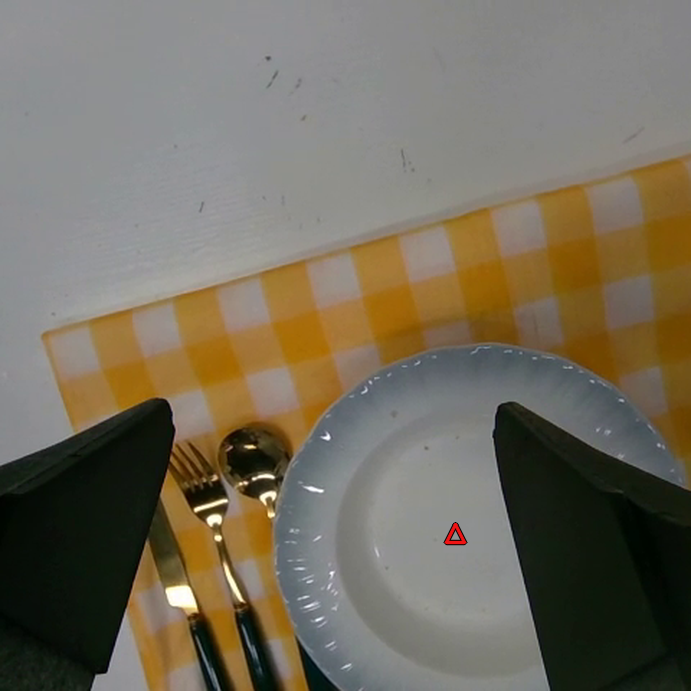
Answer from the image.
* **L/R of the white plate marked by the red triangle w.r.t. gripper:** Right.
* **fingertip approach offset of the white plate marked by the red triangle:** 0.039 meters.
